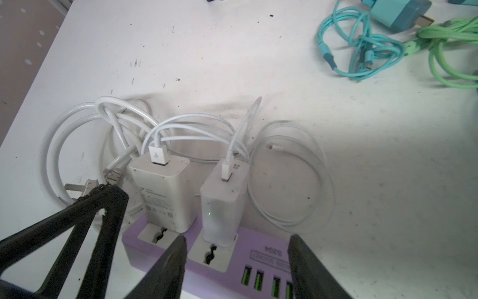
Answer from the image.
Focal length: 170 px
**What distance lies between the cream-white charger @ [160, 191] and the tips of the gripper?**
Roughly 7.3cm

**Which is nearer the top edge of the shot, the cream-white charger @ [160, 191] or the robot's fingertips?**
The cream-white charger @ [160, 191]

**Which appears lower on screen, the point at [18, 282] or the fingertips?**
The point at [18, 282]

